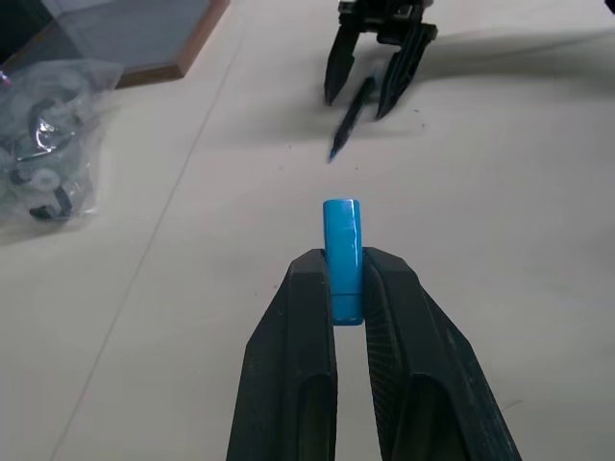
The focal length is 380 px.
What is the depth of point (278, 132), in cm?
34.9
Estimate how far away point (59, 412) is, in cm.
23.1
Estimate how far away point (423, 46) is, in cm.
31.4
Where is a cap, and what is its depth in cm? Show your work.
Position in the image: (342, 252)
Edge pixels: (341, 198), (347, 325)
Span in the image = √((347 − 341)² + (325 − 198)²) = 127 px
Physical span ≈ 3.2 cm
Distance = focal length × physical span / span in the image = 380 × 3.2 / 127 = 9.6 cm
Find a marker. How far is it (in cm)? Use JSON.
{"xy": [350, 114], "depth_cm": 33.1}
